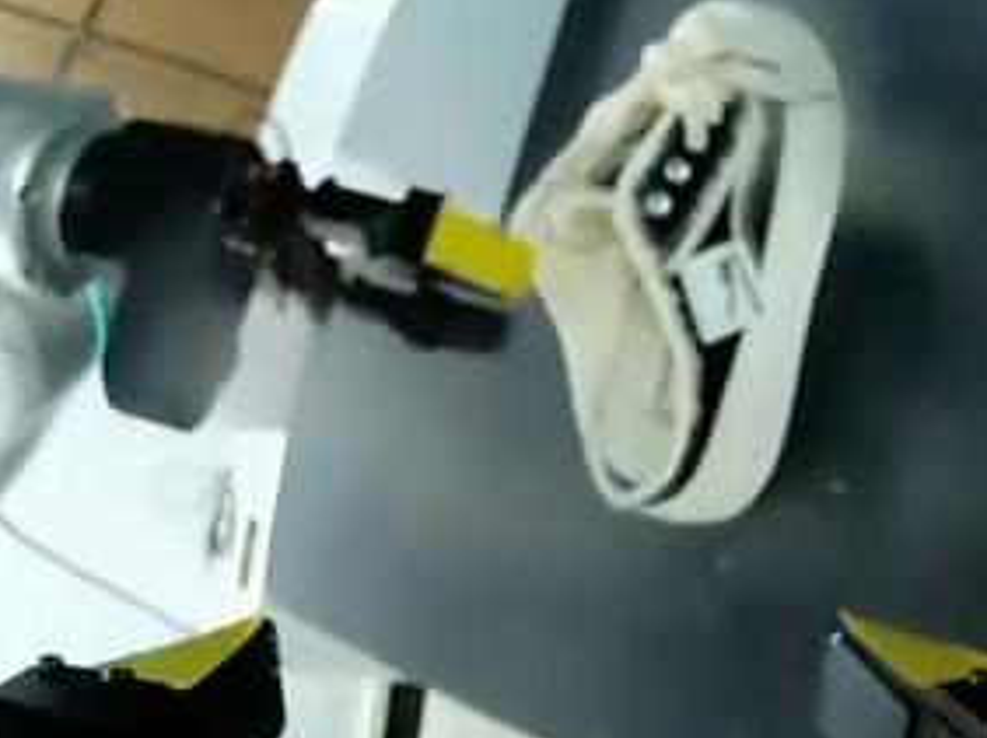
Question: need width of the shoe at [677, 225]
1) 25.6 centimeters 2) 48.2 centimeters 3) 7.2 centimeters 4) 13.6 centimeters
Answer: 4

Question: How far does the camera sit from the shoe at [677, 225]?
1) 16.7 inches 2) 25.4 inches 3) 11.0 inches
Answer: 3

